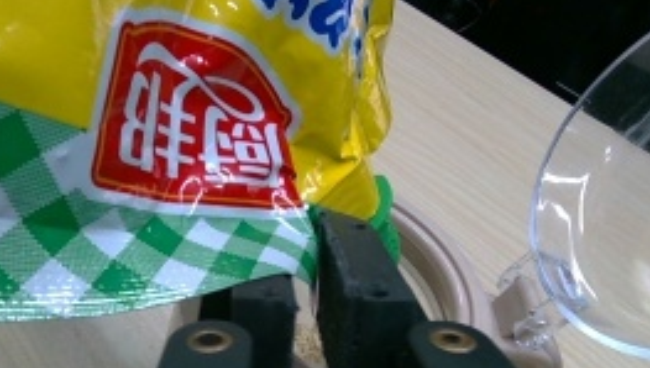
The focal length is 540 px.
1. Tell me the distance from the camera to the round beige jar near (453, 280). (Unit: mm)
150
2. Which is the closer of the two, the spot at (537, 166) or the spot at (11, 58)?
spot at (11, 58)
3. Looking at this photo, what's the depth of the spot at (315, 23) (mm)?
116
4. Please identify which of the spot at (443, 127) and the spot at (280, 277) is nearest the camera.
spot at (280, 277)
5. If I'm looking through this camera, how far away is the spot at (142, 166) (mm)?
79
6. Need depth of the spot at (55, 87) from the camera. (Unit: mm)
73
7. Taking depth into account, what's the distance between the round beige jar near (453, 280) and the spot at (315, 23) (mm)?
78
